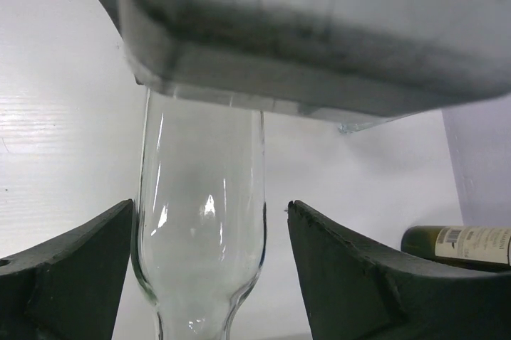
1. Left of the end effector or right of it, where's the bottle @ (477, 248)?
Right, that's it.
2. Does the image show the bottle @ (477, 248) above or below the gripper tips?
The bottle @ (477, 248) appears below the gripper tips in the image.
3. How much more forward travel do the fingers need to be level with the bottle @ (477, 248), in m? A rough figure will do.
0.08 m or so.
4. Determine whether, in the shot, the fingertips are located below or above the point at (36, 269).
In the shot, the fingertips are above the point at (36, 269).
